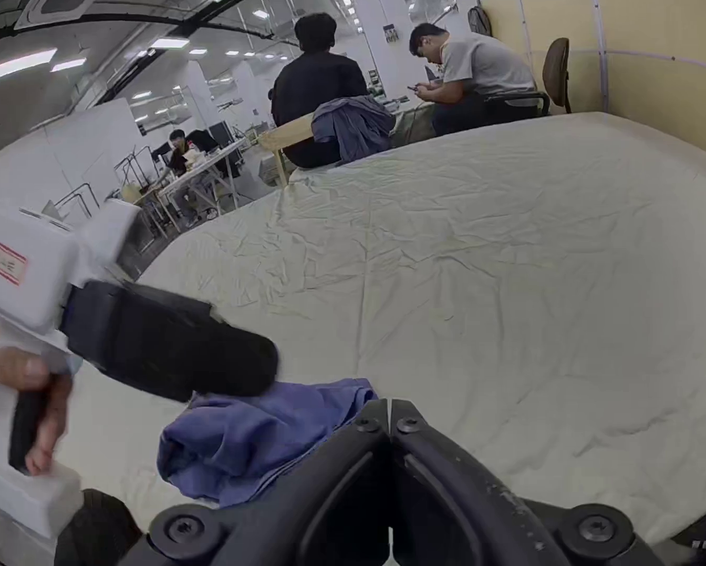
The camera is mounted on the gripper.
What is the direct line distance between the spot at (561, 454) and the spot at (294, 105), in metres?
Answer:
About 1.400 m.
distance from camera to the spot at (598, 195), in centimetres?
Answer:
40.5 cm, roughly.
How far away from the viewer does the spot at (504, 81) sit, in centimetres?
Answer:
Roughly 107.2 cm from the viewpoint.
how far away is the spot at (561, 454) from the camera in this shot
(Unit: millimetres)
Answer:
Depth: 185 mm.
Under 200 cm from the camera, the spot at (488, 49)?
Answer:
Yes.
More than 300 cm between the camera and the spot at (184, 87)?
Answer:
Yes.
